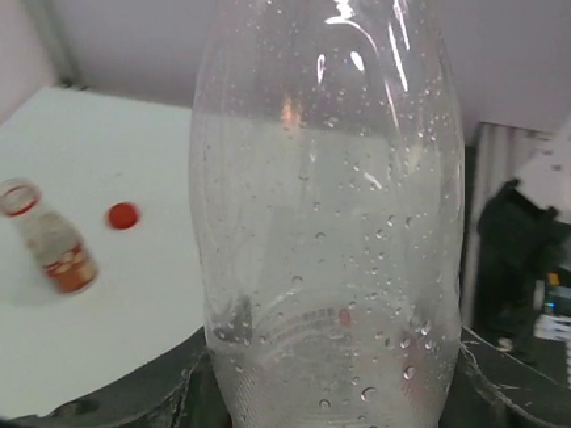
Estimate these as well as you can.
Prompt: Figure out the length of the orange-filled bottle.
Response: roughly 14.2 cm

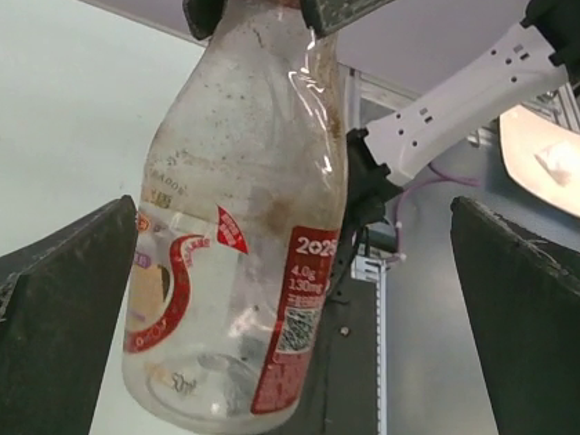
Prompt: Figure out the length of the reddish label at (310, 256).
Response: roughly 5.4 cm

